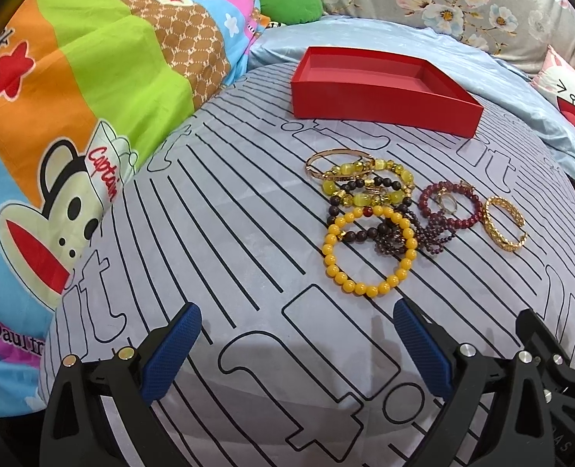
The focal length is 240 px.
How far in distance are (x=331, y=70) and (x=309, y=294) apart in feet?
1.385

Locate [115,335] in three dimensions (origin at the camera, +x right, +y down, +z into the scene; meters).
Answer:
(-0.126, 0.075, 0.129)

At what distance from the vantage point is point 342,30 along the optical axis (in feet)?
1.885

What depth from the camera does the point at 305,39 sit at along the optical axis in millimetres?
446

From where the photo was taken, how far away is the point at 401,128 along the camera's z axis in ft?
0.781

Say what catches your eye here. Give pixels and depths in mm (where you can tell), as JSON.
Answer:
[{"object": "yellow bead bracelet", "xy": [367, 252]}, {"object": "empty red box", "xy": [384, 87], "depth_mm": 205}, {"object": "thin gold bangle", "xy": [334, 161]}, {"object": "red bead bracelet", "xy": [450, 205]}, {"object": "wide gold bangle", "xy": [504, 223]}, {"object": "colourful cartoon quilt", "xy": [63, 116]}]

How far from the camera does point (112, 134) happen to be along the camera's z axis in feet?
0.736

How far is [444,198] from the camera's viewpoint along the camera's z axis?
0.580 feet

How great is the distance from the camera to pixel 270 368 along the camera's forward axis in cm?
11.8

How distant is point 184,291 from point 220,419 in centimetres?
8.8

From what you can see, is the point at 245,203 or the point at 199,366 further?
the point at 245,203

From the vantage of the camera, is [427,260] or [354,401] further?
[427,260]

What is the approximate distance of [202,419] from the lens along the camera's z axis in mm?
100

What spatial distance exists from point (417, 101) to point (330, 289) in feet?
0.743

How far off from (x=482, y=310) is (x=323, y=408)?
0.407 feet

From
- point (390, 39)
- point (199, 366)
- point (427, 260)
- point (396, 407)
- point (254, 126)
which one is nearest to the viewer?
point (396, 407)

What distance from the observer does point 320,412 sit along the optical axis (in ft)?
0.328

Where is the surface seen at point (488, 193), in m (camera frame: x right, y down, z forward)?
(0.203, -0.041, 0.175)
